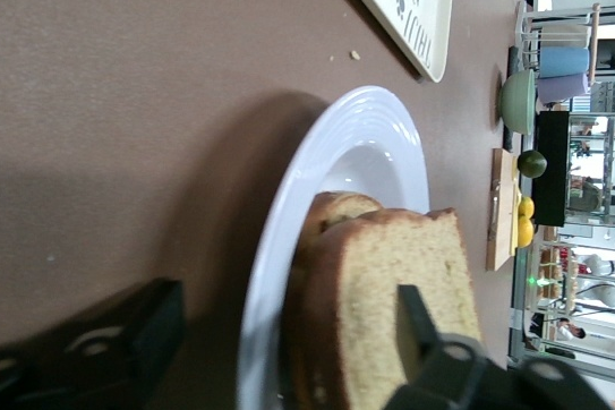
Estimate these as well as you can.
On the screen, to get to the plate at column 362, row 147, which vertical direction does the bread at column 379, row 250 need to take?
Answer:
Up.
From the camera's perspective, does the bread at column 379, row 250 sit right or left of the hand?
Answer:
Right.
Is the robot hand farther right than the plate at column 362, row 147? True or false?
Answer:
False.
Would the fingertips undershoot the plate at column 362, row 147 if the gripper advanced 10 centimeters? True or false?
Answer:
False.
